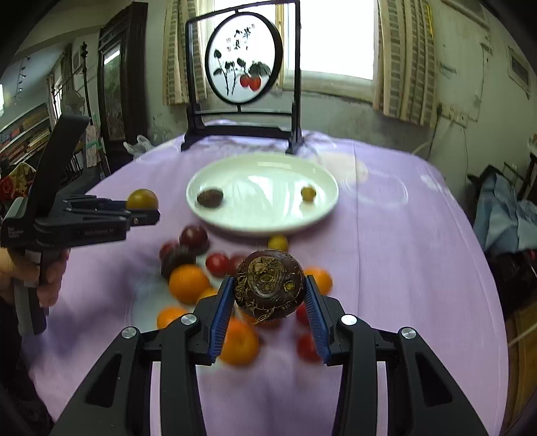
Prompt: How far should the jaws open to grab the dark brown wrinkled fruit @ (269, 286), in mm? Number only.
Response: 37

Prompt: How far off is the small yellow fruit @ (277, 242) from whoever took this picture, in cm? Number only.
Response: 25.4

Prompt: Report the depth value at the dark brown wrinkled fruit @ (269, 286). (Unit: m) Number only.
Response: 0.105

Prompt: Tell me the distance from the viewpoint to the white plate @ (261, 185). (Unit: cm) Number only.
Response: 38.3

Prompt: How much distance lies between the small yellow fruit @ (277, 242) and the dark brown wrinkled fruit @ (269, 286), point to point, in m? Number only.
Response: 0.149

